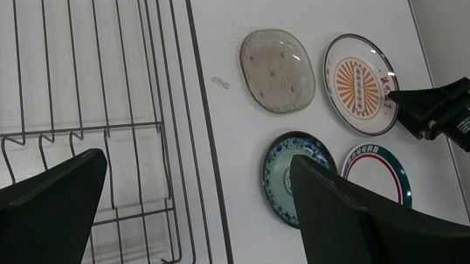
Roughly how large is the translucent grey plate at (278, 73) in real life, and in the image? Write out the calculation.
Real size ≈ 14.5 cm
Edge pixels: (266, 29), (289, 111)
Apparent size = sqrt((289 - 266)^2 + (111 - 29)^2) = 85 px
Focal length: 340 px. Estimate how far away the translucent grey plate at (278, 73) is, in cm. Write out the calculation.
Depth = focal length * real size / apparent size = 340 * 14.5 / 85 = 58.0 cm
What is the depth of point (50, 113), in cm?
40.7
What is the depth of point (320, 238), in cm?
10.8
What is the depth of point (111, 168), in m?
0.422
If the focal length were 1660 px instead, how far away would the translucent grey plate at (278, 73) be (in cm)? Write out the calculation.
Depth = focal length * real size / apparent size = 1660 * 14.5 / 85 = 283.2 cm
